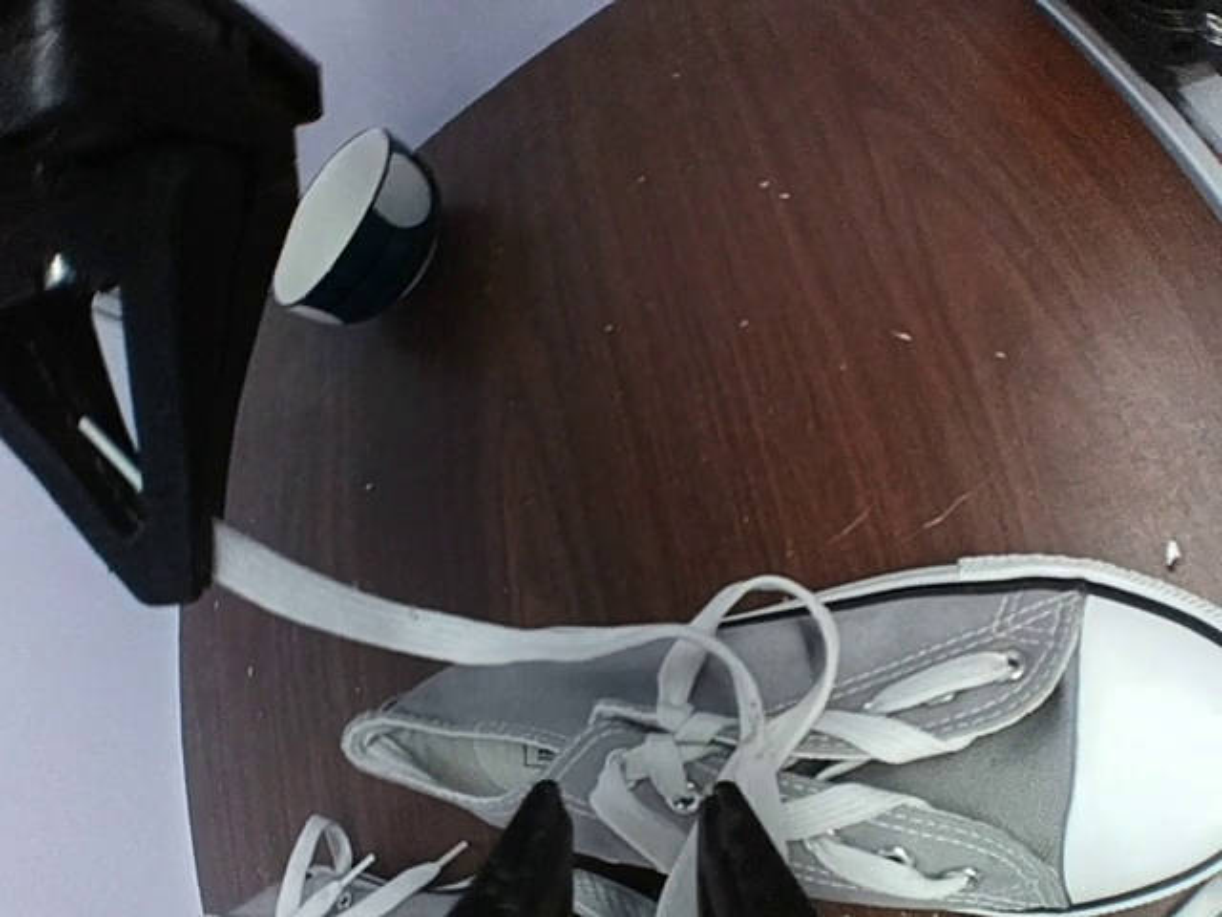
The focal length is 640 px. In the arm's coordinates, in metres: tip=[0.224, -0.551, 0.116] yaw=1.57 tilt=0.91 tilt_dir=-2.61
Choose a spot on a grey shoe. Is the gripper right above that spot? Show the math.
Grey shoe: at (1012, 753)
Spot straight below the gripper: (738, 779)
Offset right in the picture ≈ 0.056 m
Offset up in the picture ≈ 0.002 m
Picture right, in the arm's axes = (cos(yaw), sin(yaw)) = (cos(1.57), sin(1.57)) = (0.001, 1.000)
Picture up, in the arm's axes = (-sin(yaw), cos(yaw)) = (-1.000, 0.001)
Move = offset right × picture right + offset up × picture up = 0.056 × (0.001, 1.000) + 0.002 × (-1.000, 0.001) = (-0.002, 0.056) m
New position = tip + move = (0.224, -0.551) + (-0.002, 0.056) = (0.222, -0.495) m
Distance to move = √((-0.002)² + 0.056²) = 0.056 m
Lined up (within 0.02 m)? 0.056 ≥ 0.02, so no
